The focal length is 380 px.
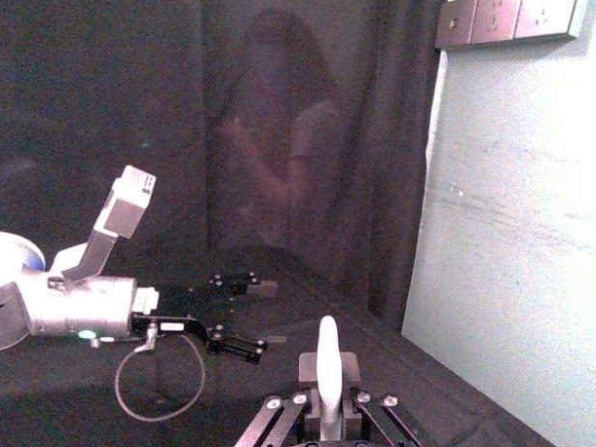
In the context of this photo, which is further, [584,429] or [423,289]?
[423,289]

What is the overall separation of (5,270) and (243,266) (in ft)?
1.63

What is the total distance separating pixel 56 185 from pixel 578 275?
94.3cm

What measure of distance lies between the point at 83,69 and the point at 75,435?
0.58 meters

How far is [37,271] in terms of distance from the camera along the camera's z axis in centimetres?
35.2

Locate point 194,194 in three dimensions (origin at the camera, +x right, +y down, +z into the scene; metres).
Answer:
(-0.219, -0.062, 0.813)

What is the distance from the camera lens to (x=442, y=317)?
0.89 meters

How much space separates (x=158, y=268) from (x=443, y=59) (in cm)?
74.6

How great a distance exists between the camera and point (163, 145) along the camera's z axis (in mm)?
752

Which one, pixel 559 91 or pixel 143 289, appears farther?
pixel 559 91

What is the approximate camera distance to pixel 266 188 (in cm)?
87.1

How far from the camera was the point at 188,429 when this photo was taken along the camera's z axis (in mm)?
391

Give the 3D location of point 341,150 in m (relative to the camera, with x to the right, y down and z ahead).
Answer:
(0.098, -0.166, 0.868)

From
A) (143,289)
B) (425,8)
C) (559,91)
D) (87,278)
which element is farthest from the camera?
(425,8)

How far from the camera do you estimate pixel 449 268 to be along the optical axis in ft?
2.83

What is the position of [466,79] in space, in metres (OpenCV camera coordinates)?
(0.352, -0.300, 0.788)

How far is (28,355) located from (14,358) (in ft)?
0.05

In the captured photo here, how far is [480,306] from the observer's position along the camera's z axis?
2.637 ft

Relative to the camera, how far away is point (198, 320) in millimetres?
380

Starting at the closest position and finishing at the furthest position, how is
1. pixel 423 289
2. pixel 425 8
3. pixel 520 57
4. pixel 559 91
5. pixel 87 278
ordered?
pixel 87 278 → pixel 559 91 → pixel 520 57 → pixel 425 8 → pixel 423 289

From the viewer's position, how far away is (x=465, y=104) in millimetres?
795

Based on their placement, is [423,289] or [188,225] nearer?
[188,225]

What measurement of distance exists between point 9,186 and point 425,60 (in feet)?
2.79
